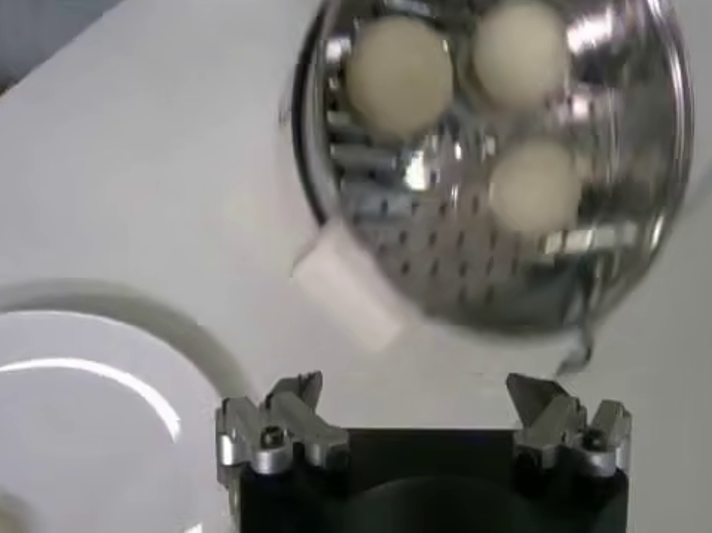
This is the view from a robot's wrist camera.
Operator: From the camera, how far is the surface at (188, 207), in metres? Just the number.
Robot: 0.462
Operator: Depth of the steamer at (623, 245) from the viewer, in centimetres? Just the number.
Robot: 39.3
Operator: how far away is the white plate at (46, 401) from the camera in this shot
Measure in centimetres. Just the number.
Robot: 43.9
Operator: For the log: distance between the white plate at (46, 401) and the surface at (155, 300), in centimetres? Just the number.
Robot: 12.0
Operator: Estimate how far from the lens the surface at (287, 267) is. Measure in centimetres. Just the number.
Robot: 49.2
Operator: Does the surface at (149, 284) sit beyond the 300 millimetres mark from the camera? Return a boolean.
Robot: True
